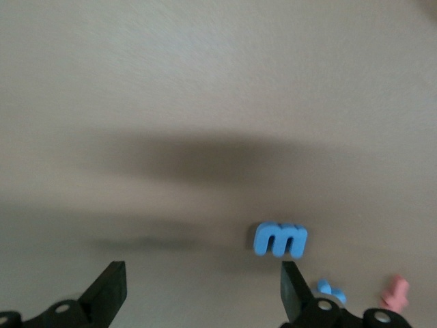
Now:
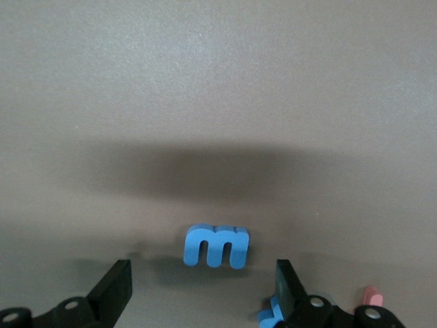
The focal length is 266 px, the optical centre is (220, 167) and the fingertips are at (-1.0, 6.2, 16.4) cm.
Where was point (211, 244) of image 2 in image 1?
[277, 238]
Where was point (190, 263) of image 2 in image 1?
[260, 253]
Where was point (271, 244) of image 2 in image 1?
[323, 239]
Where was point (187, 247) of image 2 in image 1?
[258, 240]
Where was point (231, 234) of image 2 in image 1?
[294, 231]
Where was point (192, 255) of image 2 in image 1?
[262, 247]
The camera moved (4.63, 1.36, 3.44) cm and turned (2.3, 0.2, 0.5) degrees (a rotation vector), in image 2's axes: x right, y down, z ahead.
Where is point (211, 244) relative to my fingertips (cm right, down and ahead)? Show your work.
Match in image 1: (277, 238)
Lens distortion: small
Corrected for the turn = (277, 238) rotated by (-2.3, -0.2, -0.5) degrees = (277, 249)
Shift in x = 277 − 211 = 66 px
Pixels from centre = 277 − 220 = 57 px
Depth = (focal length × move right − pixels from centre × move ahead) / shift = (266 × 4.63 − 57 × 3.44) / 66 = (1231.58 − 196.08) / 66 = 1035.5 / 66 = 15.7 cm
Right of the camera = (x − centre x) × depth / focal length = (211 − 220) × 15.7 / 266 = -0.5 cm
Down from the camera = (y − centre y) × depth / focal length = (244 − 167) × 15.7 / 266 = 4.5 cm
Offset = (right, down, depth) − fingertips = (-0.5, 4.5, 15.7) − (-1.0, 6.2, 16.4) = (0.5, -1.7, -0.7) cm
Would closing now pinch that exact spot? maybe
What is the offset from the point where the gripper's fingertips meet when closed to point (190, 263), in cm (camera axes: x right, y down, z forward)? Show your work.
Match in image 1: (260, 253)
Lens distortion: small
Corrected for the turn = (260, 253) rotated by (-2.3, -0.2, -0.5) degrees = (260, 265)
Shift in x = 260 − 190 = 70 px
Pixels from centre = 260 − 220 = 40 px
Depth = (focal length × move right − pixels from centre × move ahead) / shift = (266 × 4.63 − 40 × 3.44) / 70 = (1231.58 − 137.6) / 70 = 1093.98 / 70 = 15.6 cm
Right of the camera = (x − centre x) × depth / focal length = (190 − 220) × 15.6 / 266 = -1.8 cm
Down from the camera = (y − centre y) × depth / focal length = (263 − 167) × 15.6 / 266 = 5.6 cm
Offset = (right, down, depth) − fingertips = (-1.8, 5.6, 15.6) − (-1.0, 6.2, 16.4) = (-0.8, -0.6, -0.8) cm
Would closing now pinch that exact spot? yes
